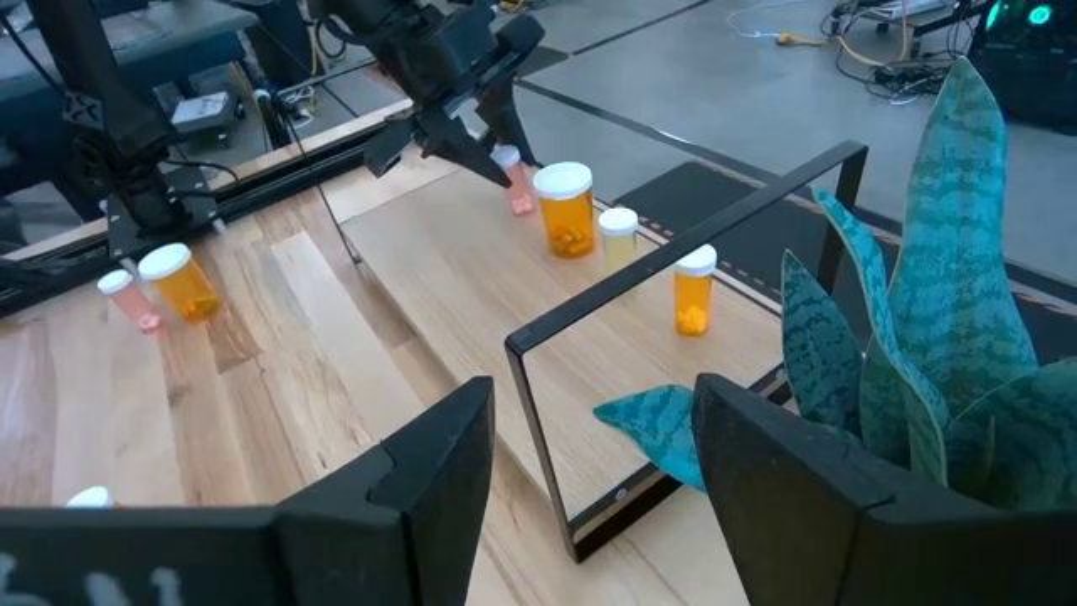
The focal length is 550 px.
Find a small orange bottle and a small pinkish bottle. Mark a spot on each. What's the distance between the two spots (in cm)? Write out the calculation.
Small orange bottle: at (170, 268), depth ≈ 50.5 cm
Small pinkish bottle: at (507, 154), depth ≈ 47.5 cm
Difference across the image ≈ 33.1 cm
Depth difference = 50.5 - 47.5 = 3.0 cm
Total distance = sqrt(difference across the image^2 + depth difference^2) = sqrt(33.1^2 + 3.0^2) = 33.2 cm
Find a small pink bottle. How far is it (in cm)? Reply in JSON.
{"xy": [118, 287], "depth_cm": 50.9}
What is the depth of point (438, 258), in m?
0.481
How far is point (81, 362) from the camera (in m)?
0.524
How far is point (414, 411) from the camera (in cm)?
41.4
